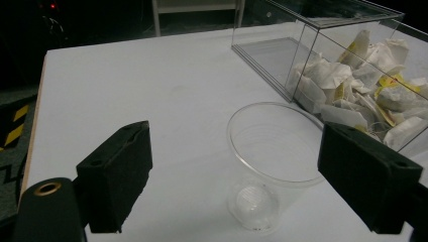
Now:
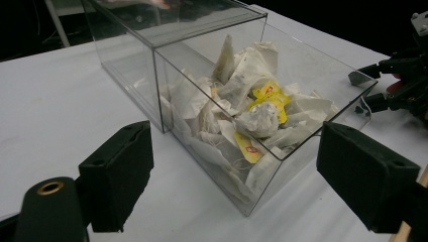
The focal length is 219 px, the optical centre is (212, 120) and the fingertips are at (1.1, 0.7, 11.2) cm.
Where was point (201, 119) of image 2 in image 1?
[339, 91]
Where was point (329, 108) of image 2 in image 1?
out of view
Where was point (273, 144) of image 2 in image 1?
[409, 116]
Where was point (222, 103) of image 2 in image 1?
[356, 82]
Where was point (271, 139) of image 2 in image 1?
[407, 112]
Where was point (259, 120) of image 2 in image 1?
[402, 93]
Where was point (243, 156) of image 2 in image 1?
[384, 120]
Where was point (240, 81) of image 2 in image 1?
[375, 66]
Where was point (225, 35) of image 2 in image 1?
[359, 31]
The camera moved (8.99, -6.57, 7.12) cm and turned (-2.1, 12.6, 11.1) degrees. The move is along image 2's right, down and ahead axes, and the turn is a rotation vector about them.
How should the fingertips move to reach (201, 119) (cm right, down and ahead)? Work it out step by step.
In image 1: (339, 91)
Lens distortion: small
With the camera's turn undone = (339, 91) rotated by (2.1, -12.6, -11.1) degrees = (274, 68)
Parallax in x = 274 − 201 = 73 px
Pixels from centre = 274 − 212 = 62 px
Depth = (focal length × move right − pixels from centre × move ahead) / parallax = (219 × 8.99 − 62 × 7.12) / 73 = (1968.81 − 441.44) / 73 = 1527.37 / 73 = 20.9 cm
Right of the camera = (x − centre x) × depth / focal length = (201 − 212) × 20.9 / 219 = -1.0 cm
Down from the camera = (y − centre y) × depth / focal length = (119 − 120) × 20.9 / 219 = -0.1 cm
From the fingertips = (right, down, depth) − fingertips = (-1.0, -0.1, 20.9) − (1.1, 0.7, 11.2) = (-2.1, -0.8, 9.7) cm
Between the fingers? no
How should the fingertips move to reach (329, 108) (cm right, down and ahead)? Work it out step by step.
In image 1: out of view, so can't triangulate
Estimated depth ≈ 19.8 cm
Right of the camera = (x − centre x) × depth / focal length = (329 − 212) × 19.8 / 219 = 10.6 cm
Down from the camera = (y − centre y) × depth / focal length = (108 − 120) × 19.8 / 219 = -1.1 cm
From the fingertips = (right, down, depth) − fingertips = (10.6, -1.1, 19.8) − (1.1, 0.7, 11.2) = (9.5, -1.8, 8.6) cm
Between the fingers? no
